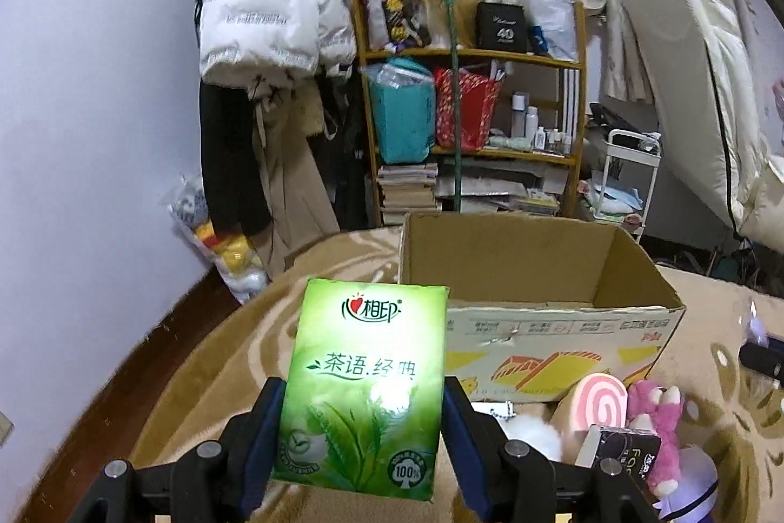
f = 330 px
Which of the pink swirl roll plush or the green tissue pack could the wrist camera touch with a shorter straight move? Format: JSON
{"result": "the green tissue pack"}

Coming at the green tissue pack from the side opposite the pink swirl roll plush: is that the right or left in the camera image? Format: JSON
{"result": "left"}

Cutting a strip off one side of this photo to lose the pink swirl roll plush but keep the green tissue pack, which side should I cut, right or left? Format: JSON
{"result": "right"}

